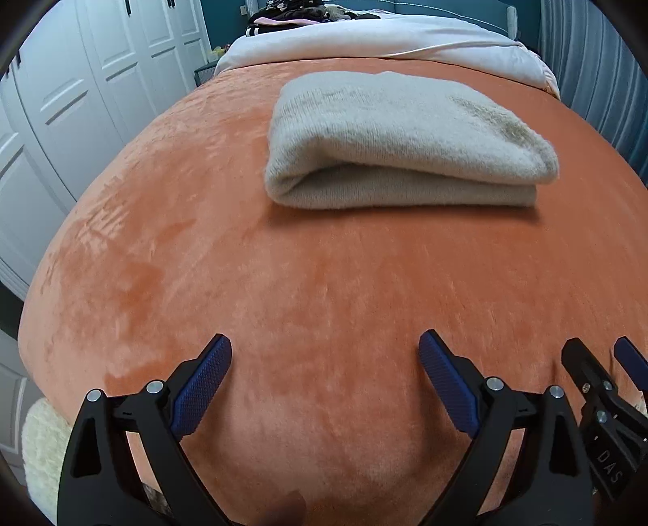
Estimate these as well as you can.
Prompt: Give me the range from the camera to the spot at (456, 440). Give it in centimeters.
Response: Looks like 8.8 centimeters.

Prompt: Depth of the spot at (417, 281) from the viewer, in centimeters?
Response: About 14.7 centimeters.

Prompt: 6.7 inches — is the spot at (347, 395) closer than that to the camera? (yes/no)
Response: Yes.

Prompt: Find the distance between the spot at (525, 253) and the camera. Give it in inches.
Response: It's roughly 5.9 inches from the lens.

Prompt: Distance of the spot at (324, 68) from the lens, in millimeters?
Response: 545 millimeters.

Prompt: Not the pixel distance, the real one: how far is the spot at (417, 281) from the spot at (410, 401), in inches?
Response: It comes to 2.9 inches.

